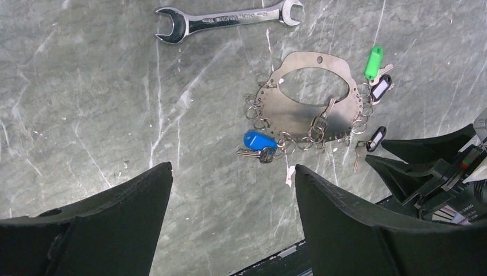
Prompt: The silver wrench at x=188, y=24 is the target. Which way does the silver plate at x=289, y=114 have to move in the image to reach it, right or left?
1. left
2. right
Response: 1

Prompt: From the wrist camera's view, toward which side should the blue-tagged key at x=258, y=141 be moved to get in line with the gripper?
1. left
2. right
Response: 1

